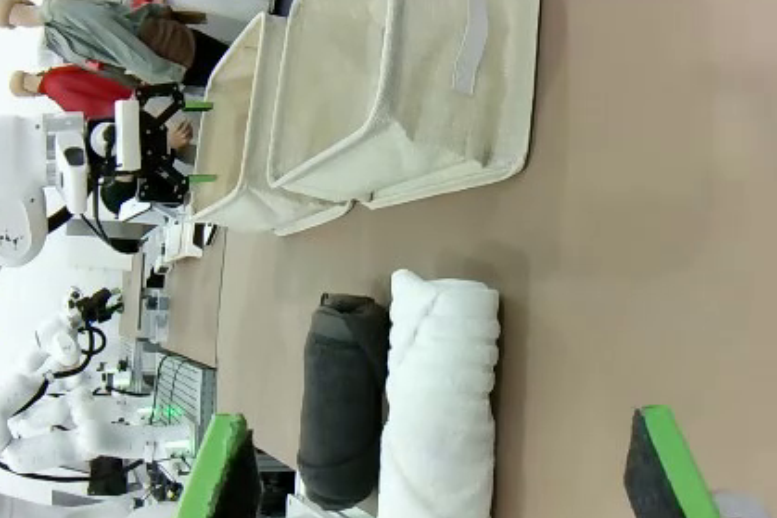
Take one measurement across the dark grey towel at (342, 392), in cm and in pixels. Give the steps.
True size ≈ 21.0 cm
Edge pixels: (334, 509), (350, 297)
Size in pixels = √((350 - 334)² + (509 - 297)²) = 213 px
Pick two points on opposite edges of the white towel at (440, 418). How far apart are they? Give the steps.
True size ≈ 7.4 cm
Edge pixels: (390, 416), (492, 421)
Size in pixels = √((492 - 390)² + (421 - 416)²) = 102 px
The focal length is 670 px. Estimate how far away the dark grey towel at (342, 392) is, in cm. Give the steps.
Distance = focal length · true size / size in pixels = 670 · 21.0 / 213 = 66.1 cm
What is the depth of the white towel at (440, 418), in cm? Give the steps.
Distance = focal length · true size / size in pixels = 670 · 7.4 / 102 = 48.6 cm
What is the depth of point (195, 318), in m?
2.488
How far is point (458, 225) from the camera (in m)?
0.583
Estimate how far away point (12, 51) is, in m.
4.147
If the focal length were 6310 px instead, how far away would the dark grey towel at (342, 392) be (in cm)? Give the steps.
Distance = focal length · true size / size in pixels = 6310 · 21.0 / 213 = 622.1 cm
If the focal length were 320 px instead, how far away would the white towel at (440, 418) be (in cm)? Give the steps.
Distance = focal length · true size / size in pixels = 320 · 7.4 / 102 = 23.2 cm
